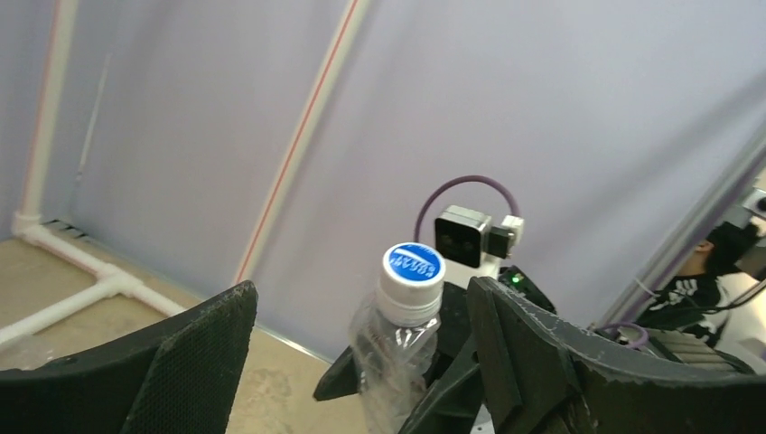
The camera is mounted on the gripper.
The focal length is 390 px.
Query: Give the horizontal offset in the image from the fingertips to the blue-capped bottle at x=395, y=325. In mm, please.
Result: right: 11 millimetres
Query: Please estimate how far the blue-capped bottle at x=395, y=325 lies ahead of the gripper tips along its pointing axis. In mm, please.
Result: 15 millimetres
